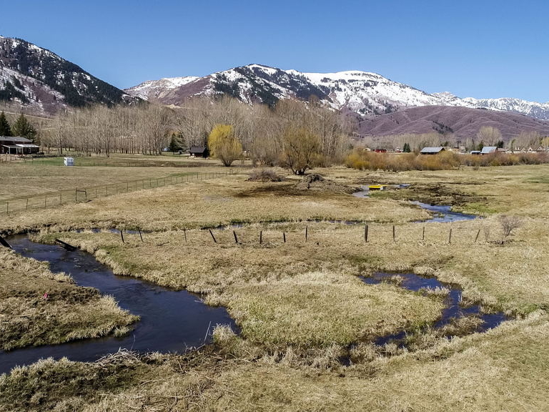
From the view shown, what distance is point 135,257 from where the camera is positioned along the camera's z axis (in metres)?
25.3

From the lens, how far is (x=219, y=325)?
1596 centimetres

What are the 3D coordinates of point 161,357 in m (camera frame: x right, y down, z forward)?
(-3.87, 5.19, 13.43)

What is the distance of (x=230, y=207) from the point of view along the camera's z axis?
44747mm

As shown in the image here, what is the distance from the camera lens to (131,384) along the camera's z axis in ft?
38.6

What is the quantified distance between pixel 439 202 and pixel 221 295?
1595 inches

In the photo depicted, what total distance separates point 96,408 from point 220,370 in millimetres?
3611

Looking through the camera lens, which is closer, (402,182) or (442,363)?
(442,363)

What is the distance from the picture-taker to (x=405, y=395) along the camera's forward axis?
35.0 feet

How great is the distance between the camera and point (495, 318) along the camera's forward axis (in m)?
16.8

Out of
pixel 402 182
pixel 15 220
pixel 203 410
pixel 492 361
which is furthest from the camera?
pixel 402 182

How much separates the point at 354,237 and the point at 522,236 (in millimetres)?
13310

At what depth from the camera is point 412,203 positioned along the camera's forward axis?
167 feet

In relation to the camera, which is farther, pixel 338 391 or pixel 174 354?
pixel 174 354

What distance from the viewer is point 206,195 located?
53.7m

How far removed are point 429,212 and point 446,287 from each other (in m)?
24.7

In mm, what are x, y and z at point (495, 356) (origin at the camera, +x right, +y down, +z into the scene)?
(7412, 5042, 12640)

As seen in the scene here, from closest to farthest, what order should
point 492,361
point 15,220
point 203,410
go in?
point 203,410 → point 492,361 → point 15,220

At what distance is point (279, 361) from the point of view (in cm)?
1328

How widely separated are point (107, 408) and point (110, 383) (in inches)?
62.2

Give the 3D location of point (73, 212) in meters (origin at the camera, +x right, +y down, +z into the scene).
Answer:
(-19.95, 0.61, 39.27)

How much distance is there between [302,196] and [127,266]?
33.9 m

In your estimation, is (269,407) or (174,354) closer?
(269,407)
